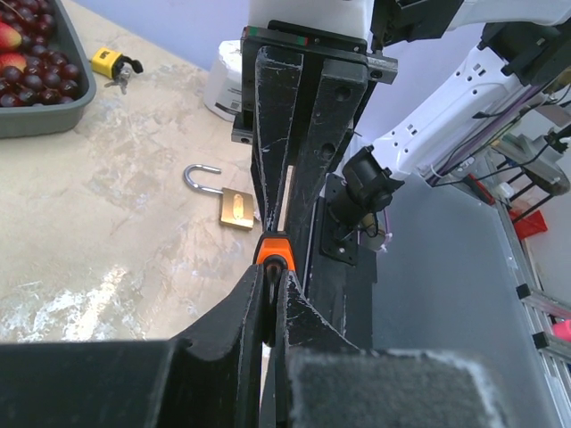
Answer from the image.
(1) is the point at <292, 169> nearer to camera compared to the point at <122, 75>
Solution: yes
(2) I'd like the distance from the camera to the point at <7, 221>. Measure in cm. Roughly is fine.
Solution: 38 cm
(3) Depth of the point at <143, 126> from the viewer? Measure in cm. Roughly is fine.
Solution: 55 cm
(4) Camera-to-point at <521, 354> range? Measure in cm. Roughly is fine.
Solution: 65 cm
(5) Depth reading at the point at <30, 168>? Measure in cm. Roughly is fine.
Solution: 43 cm
(6) Distance between the point at <143, 126> and the point at <122, 75> please
Measure in cm. Roughly is fine.
Solution: 12 cm
